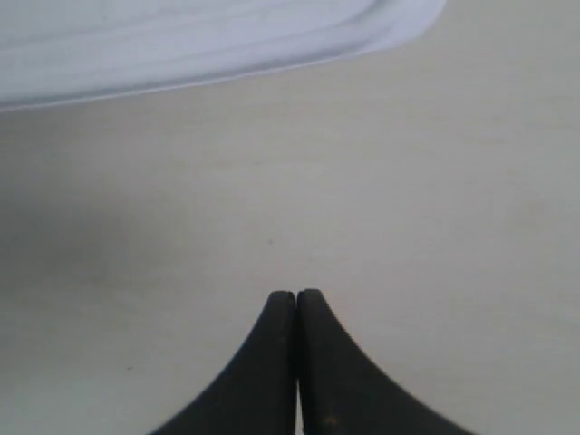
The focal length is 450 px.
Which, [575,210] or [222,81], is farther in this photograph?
[222,81]

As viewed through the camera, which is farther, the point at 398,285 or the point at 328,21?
the point at 398,285

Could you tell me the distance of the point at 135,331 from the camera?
8.75 inches

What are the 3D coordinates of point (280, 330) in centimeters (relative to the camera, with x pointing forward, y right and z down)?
(9.4, -0.2, 2.7)

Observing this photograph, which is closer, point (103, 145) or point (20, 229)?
point (103, 145)

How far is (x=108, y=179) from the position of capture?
201 millimetres

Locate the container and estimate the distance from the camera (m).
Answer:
[182,36], 0.174 m

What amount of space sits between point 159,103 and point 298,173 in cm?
6.5

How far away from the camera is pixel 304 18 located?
6.29 inches

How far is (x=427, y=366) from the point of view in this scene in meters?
0.186

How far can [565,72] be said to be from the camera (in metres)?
0.143

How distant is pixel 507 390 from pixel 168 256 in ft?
0.501

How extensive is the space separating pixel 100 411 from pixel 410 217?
7.85 inches

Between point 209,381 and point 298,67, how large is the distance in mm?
153

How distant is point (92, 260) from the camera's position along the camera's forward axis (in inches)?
8.53

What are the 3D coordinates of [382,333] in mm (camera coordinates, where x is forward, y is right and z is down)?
(187, 39, 56)

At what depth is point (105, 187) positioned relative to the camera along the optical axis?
0.203 meters

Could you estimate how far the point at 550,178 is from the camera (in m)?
0.153
